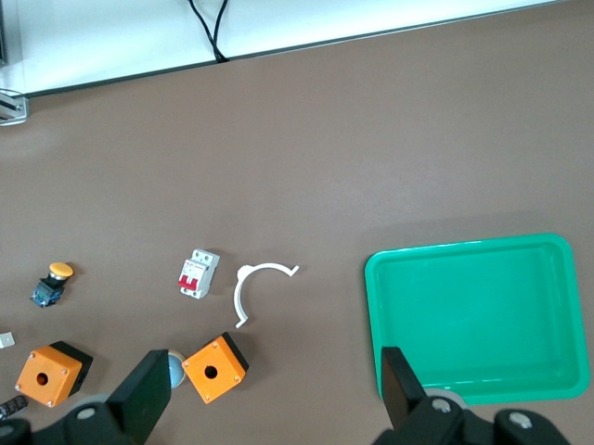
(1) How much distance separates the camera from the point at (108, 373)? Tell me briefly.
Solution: Roughly 665 mm.
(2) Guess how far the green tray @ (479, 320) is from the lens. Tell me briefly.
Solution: 605 mm.
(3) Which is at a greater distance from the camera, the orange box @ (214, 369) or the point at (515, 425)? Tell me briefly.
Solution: The farther one is the orange box @ (214, 369).
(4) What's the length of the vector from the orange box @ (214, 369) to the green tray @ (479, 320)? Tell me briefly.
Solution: 452 mm
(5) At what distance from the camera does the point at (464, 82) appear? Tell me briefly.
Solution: About 622 mm from the camera.
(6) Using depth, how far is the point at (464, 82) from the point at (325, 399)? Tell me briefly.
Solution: About 607 mm, straight-line.
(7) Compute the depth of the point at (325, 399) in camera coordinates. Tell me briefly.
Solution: The depth is 627 mm.
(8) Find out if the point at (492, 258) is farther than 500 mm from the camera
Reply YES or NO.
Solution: YES.
